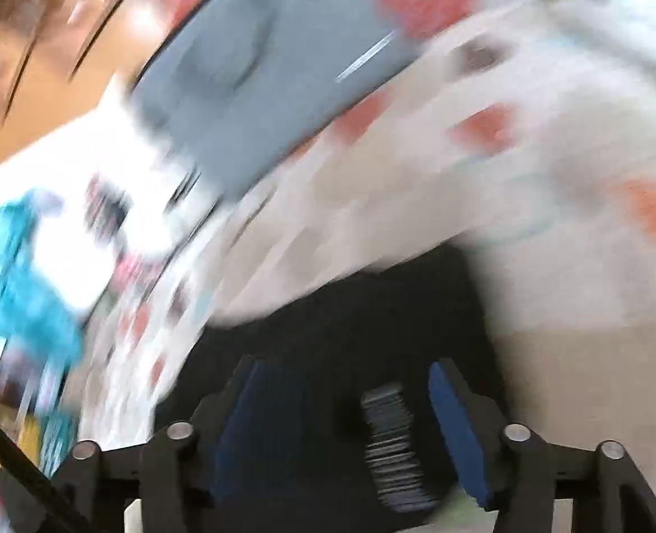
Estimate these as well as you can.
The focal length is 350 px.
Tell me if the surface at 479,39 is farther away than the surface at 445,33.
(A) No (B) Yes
A
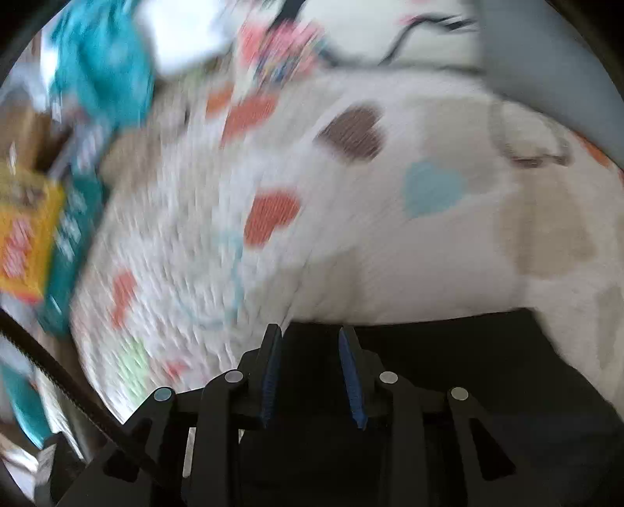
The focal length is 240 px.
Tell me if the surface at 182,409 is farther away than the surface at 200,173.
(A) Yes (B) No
B
